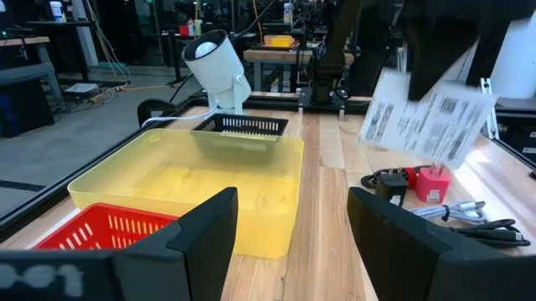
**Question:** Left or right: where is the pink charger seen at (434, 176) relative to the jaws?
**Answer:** Right.

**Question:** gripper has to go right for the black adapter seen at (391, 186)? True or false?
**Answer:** True.

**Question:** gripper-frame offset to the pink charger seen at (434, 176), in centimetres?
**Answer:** Right: 21.7 cm, down: 10.3 cm and forward: 24.6 cm.

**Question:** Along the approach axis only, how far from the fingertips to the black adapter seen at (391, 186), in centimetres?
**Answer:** 22.1 cm.

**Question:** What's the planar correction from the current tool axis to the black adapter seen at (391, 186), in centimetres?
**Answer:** Right: 14.7 cm and down: 10.6 cm.

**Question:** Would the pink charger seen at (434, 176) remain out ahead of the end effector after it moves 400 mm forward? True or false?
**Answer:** False.

